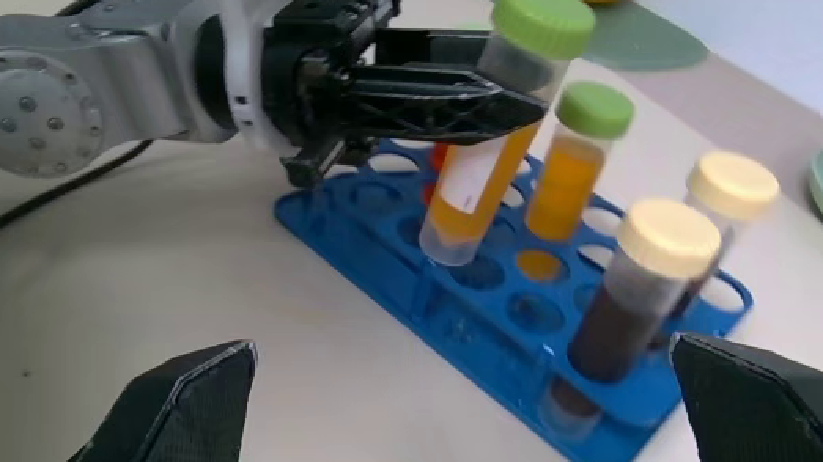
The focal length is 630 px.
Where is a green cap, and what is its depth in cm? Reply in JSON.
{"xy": [540, 18], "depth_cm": 21.2}
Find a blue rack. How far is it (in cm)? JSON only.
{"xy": [502, 326], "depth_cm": 26.4}
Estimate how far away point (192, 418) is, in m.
0.076
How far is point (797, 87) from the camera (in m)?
0.626
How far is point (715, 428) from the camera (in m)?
0.087
